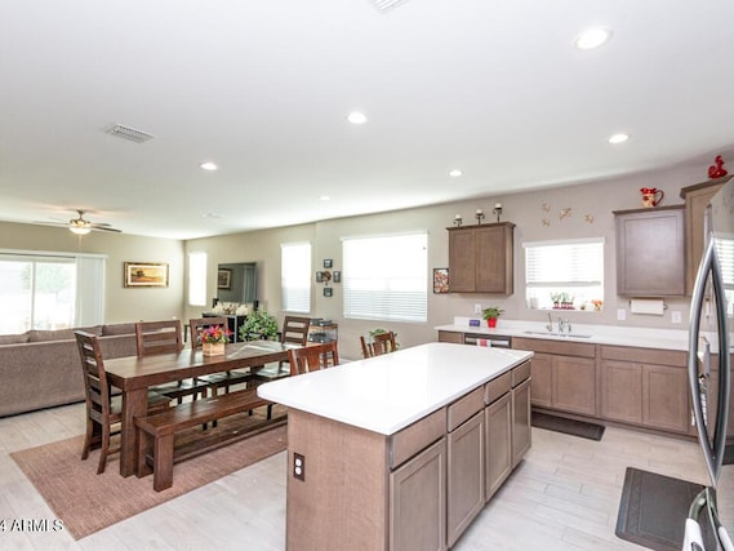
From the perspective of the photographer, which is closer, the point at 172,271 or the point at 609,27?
the point at 609,27

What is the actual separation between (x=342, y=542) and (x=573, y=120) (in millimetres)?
3078

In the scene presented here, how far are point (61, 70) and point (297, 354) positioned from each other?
2146 mm

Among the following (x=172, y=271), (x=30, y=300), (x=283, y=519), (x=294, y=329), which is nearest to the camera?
(x=283, y=519)

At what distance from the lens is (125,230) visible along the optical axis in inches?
345

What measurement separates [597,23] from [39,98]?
11.1 ft

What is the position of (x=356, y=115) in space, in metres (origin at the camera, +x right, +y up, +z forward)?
(-0.07, 1.16, 2.83)

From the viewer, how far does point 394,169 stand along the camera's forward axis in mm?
4113

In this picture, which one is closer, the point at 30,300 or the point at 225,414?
the point at 225,414

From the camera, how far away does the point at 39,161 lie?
4013 mm

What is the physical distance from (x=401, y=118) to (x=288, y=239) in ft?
18.1

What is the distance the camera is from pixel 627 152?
11.5 feet

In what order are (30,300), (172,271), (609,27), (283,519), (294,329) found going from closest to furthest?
(609,27) → (283,519) → (294,329) → (30,300) → (172,271)

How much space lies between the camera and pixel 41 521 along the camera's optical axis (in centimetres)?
249

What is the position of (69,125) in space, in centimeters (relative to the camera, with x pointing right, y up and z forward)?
(-230, 116, 311)

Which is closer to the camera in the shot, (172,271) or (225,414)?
(225,414)

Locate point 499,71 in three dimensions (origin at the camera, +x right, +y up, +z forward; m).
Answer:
(0.77, 1.18, 2.23)

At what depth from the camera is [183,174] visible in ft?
14.5

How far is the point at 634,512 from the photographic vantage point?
2.48m

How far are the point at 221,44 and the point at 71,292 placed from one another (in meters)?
8.91

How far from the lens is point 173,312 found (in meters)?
10.6

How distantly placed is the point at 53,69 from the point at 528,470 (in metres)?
4.18

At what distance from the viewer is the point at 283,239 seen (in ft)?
26.8
